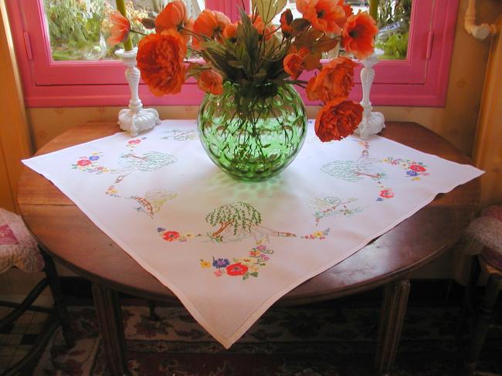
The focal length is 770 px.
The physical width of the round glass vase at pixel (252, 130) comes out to 0.3 m.
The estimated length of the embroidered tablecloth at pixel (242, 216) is 1.1 m.
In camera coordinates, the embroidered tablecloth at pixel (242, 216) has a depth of 1.8 m.
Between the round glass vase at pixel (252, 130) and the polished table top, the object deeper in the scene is the round glass vase.
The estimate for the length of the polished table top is 1.0 m.
